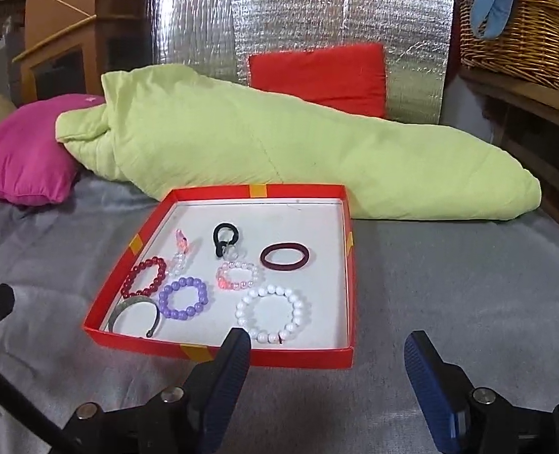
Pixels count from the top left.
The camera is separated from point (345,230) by 14.6 inches.
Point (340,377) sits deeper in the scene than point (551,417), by 7.1 inches.
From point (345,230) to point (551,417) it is 12.9 inches.
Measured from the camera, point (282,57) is 33.9 inches away.
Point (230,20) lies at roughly 33.2 inches from the camera.
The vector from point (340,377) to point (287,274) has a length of 5.1 inches.
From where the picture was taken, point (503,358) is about 8.6 inches away.
